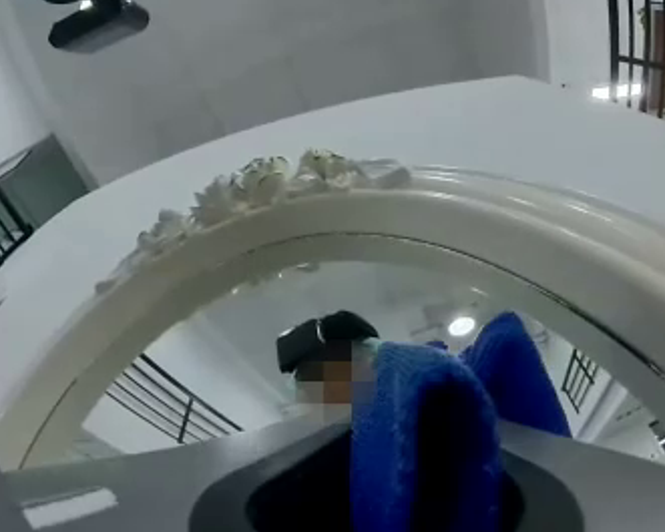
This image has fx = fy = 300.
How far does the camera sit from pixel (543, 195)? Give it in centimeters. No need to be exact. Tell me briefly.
From the lens, pixel (543, 195) is about 13 cm away.
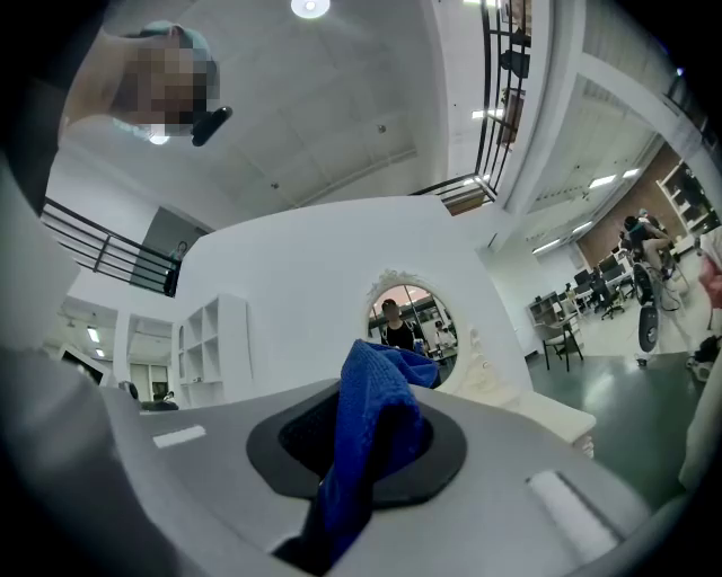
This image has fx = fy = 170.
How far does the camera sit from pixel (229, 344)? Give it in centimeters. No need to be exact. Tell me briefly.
From the lens, pixel (229, 344) is about 105 cm away.
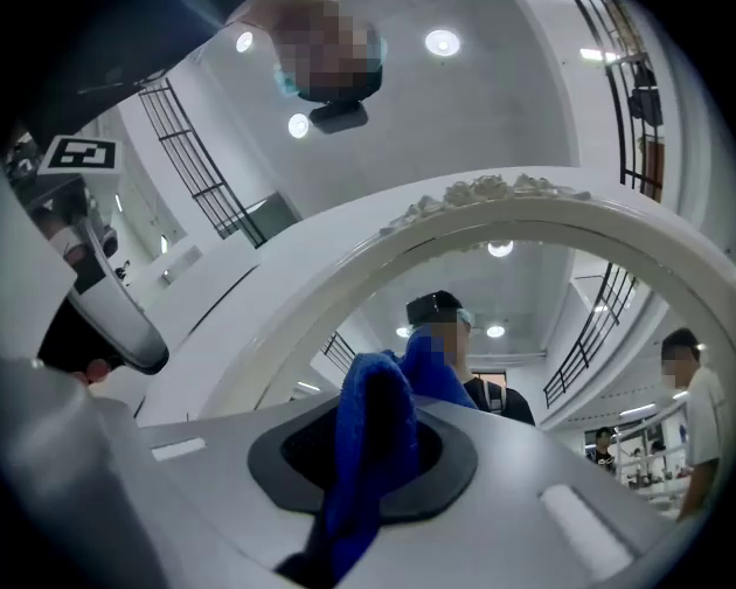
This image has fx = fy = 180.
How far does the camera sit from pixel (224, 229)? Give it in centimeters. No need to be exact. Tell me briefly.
From the lens, pixel (224, 229) is about 307 cm away.
